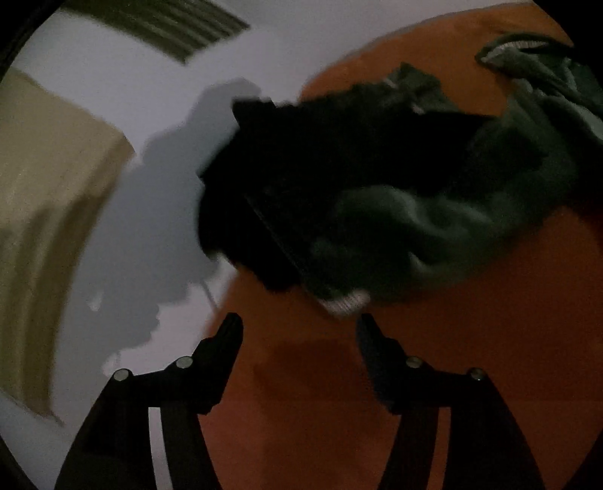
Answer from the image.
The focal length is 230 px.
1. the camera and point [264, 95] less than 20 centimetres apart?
nope
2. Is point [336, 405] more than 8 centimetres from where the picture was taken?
yep
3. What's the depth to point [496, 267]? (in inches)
It's roughly 5.3 inches from the lens.
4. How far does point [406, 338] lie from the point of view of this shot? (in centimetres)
It's about 16.9 centimetres away.
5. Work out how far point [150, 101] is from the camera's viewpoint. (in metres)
Somewhere near 0.322 metres.
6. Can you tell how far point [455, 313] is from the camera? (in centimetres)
Its depth is about 14.9 centimetres.
